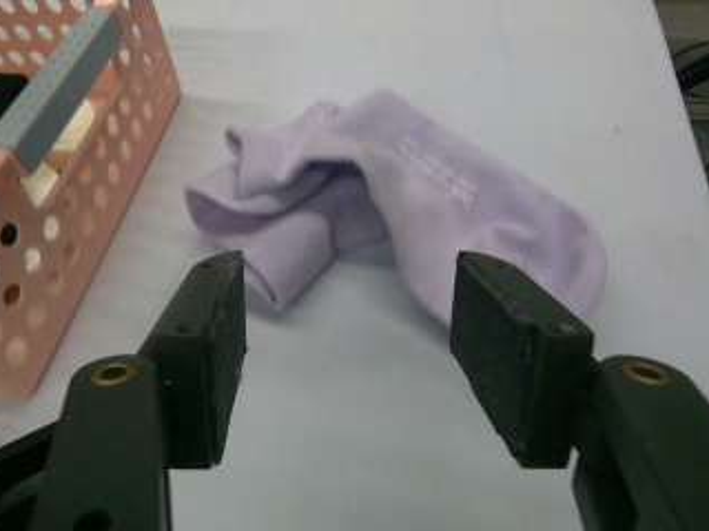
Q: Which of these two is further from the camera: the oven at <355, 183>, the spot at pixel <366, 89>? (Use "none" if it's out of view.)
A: none
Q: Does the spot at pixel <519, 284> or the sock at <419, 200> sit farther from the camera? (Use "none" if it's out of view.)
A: the sock at <419, 200>
